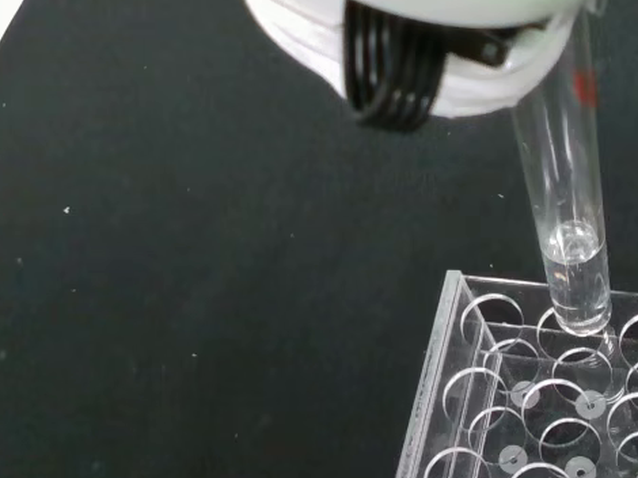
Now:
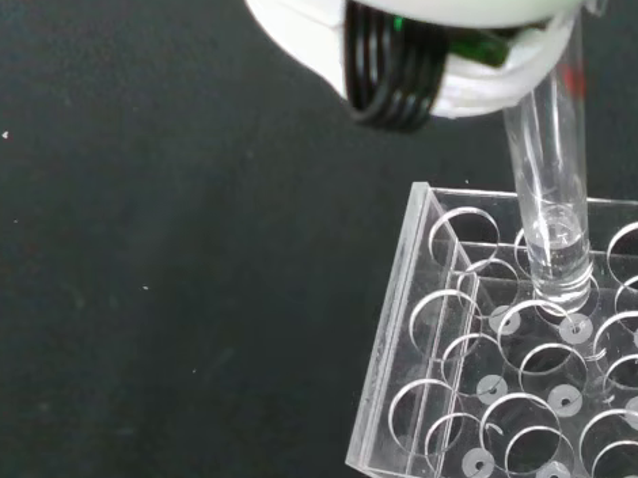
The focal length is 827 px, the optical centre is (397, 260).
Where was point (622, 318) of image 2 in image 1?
[633, 397]
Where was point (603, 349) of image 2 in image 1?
[615, 425]
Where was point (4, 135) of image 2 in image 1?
[66, 210]
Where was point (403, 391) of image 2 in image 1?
[436, 459]
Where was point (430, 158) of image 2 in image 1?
[458, 243]
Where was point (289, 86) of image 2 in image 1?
[330, 174]
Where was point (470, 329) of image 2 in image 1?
[493, 402]
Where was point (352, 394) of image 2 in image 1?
[383, 460]
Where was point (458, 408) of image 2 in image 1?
[483, 475]
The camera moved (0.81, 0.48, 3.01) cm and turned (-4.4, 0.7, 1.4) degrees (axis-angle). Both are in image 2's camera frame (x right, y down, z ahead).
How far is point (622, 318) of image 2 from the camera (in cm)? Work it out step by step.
In image 1: (633, 397)
Lens distortion: small
Without the rotation = (633, 397) rotated by (4.4, -0.7, -1.4) degrees = (622, 327)
Disparity in y = 327 - 318 = 9 px, too small to triangulate
Depth ≈ 26.1 cm
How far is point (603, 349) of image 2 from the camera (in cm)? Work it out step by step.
In image 1: (615, 425)
Lens distortion: small
Without the rotation = (615, 425) rotated by (4.4, -0.7, -1.4) degrees = (605, 354)
Disparity in y = 354 - 349 = 5 px, too small to triangulate
Depth ≈ 26.0 cm
